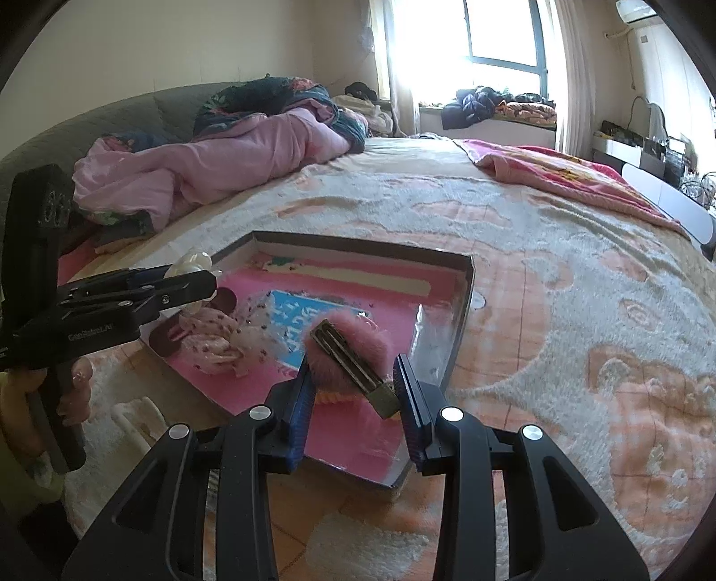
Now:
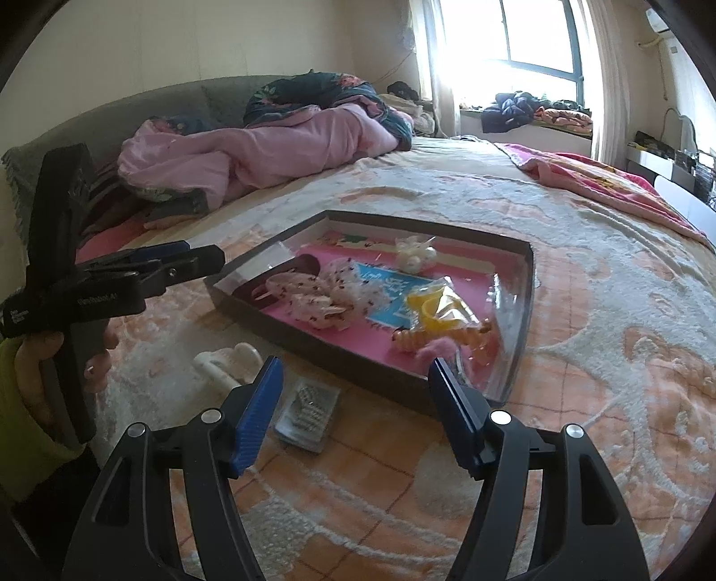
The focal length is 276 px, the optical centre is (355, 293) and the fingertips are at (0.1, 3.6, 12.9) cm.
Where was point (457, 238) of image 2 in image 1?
[389, 256]
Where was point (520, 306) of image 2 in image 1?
[451, 339]
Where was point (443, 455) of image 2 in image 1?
[341, 524]
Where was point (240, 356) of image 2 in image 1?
[146, 409]
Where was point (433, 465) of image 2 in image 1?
[328, 534]
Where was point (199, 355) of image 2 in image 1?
[116, 407]
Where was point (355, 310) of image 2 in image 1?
[248, 358]
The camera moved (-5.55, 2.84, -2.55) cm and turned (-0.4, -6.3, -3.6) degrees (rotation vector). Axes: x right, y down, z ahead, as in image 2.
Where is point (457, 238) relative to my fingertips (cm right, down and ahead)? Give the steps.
Match in image 1: (389, 256)
Lens distortion: too large to triangulate
Depth ≈ 32.0 cm
Right of the camera ≈ 12.6 cm
Down from the camera ≈ -6.8 cm
From the fingertips = (right, down, depth) - fingertips = (12.6, -6.8, 32.0) - (0.1, 3.6, 12.9) = (12.5, -10.4, 19.1) cm
If I closed now, would that point be between the fingertips? no
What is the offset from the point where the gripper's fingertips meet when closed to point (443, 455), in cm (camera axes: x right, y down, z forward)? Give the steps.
Match in image 1: (341, 524)
Lens distortion: too large to triangulate
Depth ≈ 13.5 cm
Right of the camera ≈ 5.2 cm
Down from the camera ≈ 9.5 cm
From the fingertips = (right, down, depth) - fingertips = (5.2, 9.5, 13.5) - (0.1, 3.6, 12.9) = (5.1, 5.9, 0.6) cm
If I closed now, would that point be between the fingertips? no
